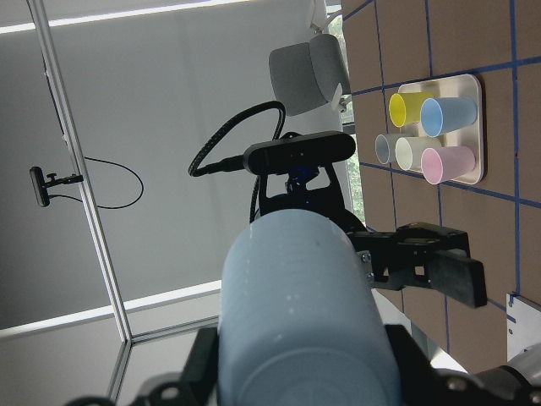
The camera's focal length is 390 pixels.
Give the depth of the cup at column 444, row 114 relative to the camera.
73.9 cm
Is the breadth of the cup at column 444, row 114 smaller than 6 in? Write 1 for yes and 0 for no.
1
